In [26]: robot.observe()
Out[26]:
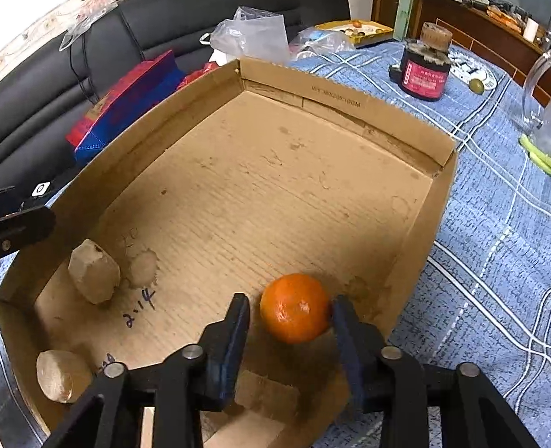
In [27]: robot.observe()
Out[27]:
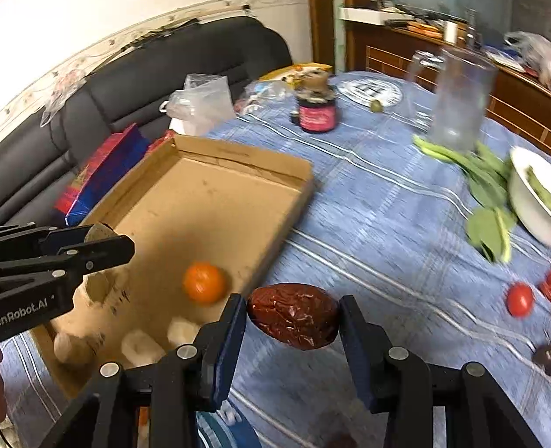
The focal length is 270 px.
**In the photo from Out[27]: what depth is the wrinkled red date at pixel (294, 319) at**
about 10.1 centimeters

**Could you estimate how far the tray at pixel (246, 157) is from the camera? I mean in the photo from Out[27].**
about 29.0 centimeters

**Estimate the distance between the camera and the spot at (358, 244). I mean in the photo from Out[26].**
about 15.2 centimeters

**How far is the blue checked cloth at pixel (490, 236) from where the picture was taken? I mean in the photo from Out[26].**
about 14.9 centimeters

